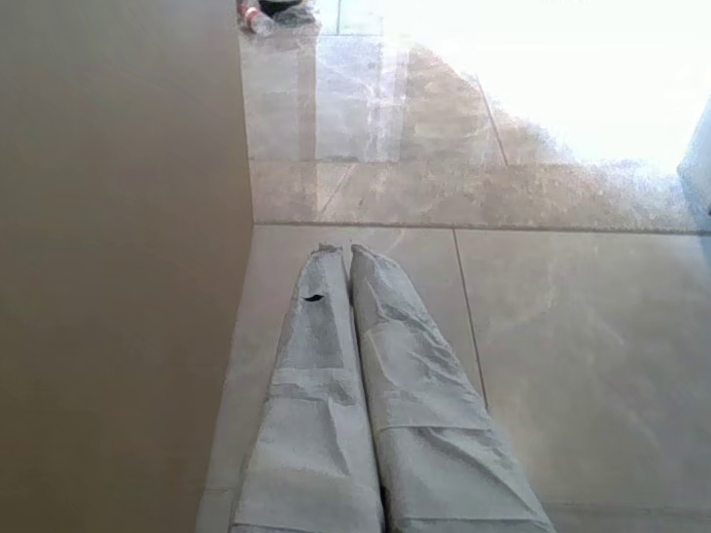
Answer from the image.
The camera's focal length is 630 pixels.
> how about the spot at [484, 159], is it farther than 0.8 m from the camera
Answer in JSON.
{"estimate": true}
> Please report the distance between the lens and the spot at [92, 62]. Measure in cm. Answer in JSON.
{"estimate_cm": 41.5}
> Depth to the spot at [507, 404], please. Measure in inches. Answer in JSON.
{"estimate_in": 37.5}
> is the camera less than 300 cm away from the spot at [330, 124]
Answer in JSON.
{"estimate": true}
